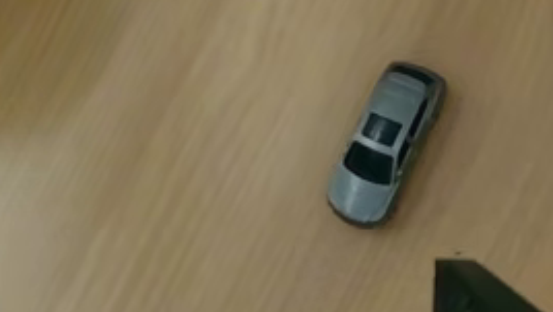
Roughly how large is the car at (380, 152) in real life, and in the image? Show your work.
Actual size ≈ 6.6 cm
Edge pixels: (349, 219), (422, 66)
Apparent size = sqrt((422 - 349)^2 + (219 - 66)^2) = 170 px
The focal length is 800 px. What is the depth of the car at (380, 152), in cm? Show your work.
Depth = focal length * actual size / apparent size = 800 * 6.6 / 170 = 31.1 cm
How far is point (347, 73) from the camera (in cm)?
34.0
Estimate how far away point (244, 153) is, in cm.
34.1
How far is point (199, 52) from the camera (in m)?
0.361
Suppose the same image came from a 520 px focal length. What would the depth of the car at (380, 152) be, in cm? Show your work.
Depth = focal length * actual size / apparent size = 520 * 6.6 / 170 = 20.2 cm
